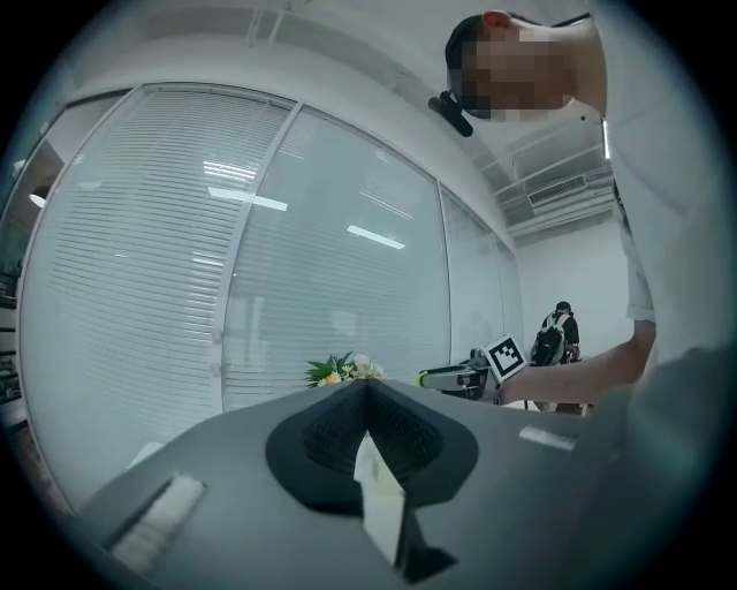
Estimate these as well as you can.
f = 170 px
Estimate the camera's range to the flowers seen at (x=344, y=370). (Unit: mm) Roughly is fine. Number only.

447

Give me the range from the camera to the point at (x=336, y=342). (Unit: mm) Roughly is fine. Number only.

605

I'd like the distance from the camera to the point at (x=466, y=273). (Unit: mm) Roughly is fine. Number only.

1182

